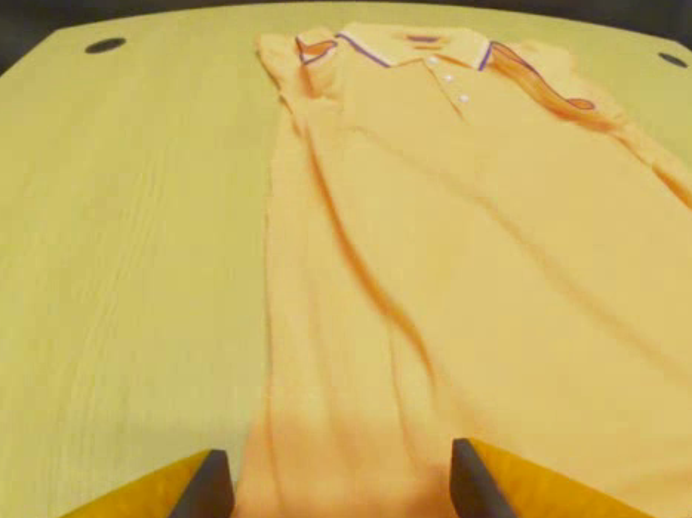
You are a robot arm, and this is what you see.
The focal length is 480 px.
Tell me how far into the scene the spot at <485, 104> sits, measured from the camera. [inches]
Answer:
15.6 inches
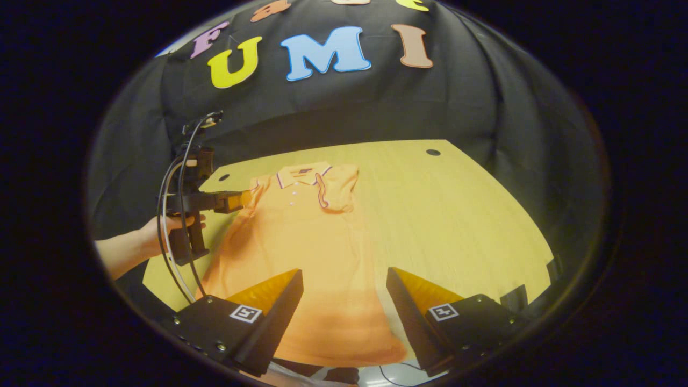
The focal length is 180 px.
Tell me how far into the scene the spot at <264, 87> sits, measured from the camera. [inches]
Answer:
20.1 inches
